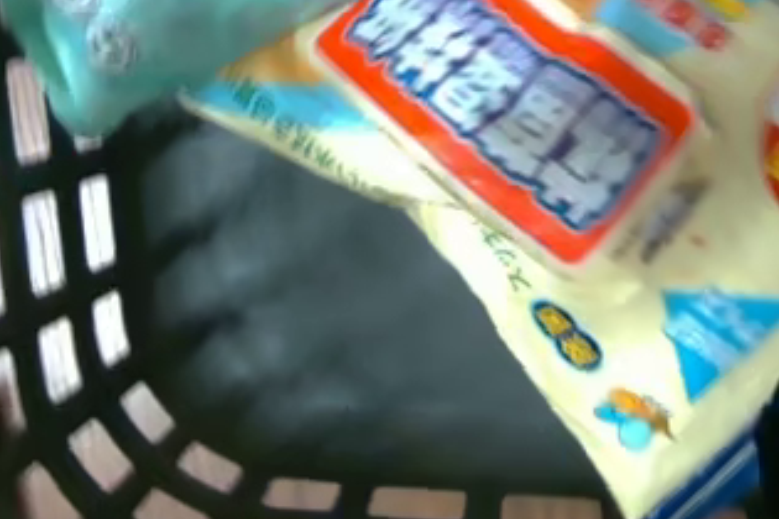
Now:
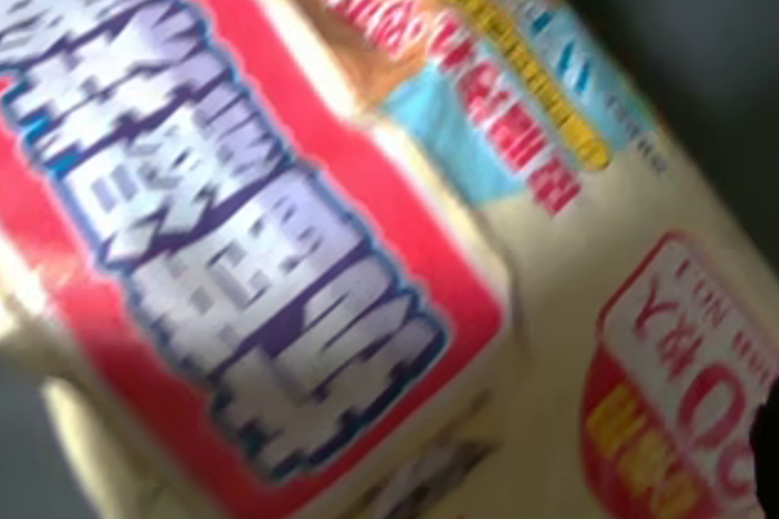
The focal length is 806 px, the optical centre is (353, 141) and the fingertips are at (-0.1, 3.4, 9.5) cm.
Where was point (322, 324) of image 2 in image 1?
[585, 140]
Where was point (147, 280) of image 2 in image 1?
[486, 137]
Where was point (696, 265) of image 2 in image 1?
out of view
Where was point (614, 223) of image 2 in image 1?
[760, 48]
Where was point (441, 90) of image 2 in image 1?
out of view
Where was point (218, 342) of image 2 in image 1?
[530, 160]
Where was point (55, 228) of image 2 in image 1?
[433, 124]
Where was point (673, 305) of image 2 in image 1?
out of view
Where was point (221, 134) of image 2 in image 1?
[505, 57]
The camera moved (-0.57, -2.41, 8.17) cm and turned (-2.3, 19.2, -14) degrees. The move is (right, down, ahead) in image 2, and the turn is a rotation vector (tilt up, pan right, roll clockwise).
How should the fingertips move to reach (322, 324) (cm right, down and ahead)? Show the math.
Same point in image 1: (585, 140)
Lens distortion: small
Without the rotation = (585, 140) rotated by (2.3, -19.2, 14) degrees = (309, 130)
Disparity in y = 130 - 324 = -194 px
Pixels from centre = 130 - 141 = -11 px
Depth = (focal length * move down - pixels from centre * move ahead) / disparity = (806 * (-2.41) - (-11) * 8.17) / (-194) = (-1942.46 - (-89.87)) / (-194) = -1852.59 / (-194) = 9.5 cm
Right of the camera = (x - centre x) * depth / focal length = (322 - 353) * 9.5 / 806 = -0.4 cm
Down from the camera = (y - centre y) * depth / focal length = (324 - 141) * 9.5 / 806 = 2.2 cm
From the fingertips = (right, down, depth) - fingertips = (-0.4, 2.2, 9.5) - (-0.1, 3.4, 9.5) = (-0.3, -1.2, 0.0) cm
Between the fingers? maybe
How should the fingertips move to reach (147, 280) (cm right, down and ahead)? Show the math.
Same point in image 1: (486, 137)
Lens distortion: small
Without the rotation = (486, 137) rotated by (2.3, -19.2, 14) degrees = (217, 104)
Disparity in y = 104 - 280 = -176 px
Pixels from centre = 104 - 141 = -37 px
Depth = (focal length * move down - pixels from centre * move ahead) / disparity = (806 * (-2.41) - (-37) * 8.17) / (-176) = (-1942.46 - (-302.29)) / (-176) = -1640.17 / (-176) = 9.3 cm
Right of the camera = (x - centre x) * depth / focal length = (147 - 353) * 9.3 / 806 = -2.4 cm
Down from the camera = (y - centre y) * depth / focal length = (280 - 141) * 9.3 / 806 = 1.6 cm
From the fingertips = (right, down, depth) - fingertips = (-2.4, 1.6, 9.3) - (-0.1, 3.4, 9.5) = (-2.3, -1.8, -0.2) cm
Between the fingers? maybe
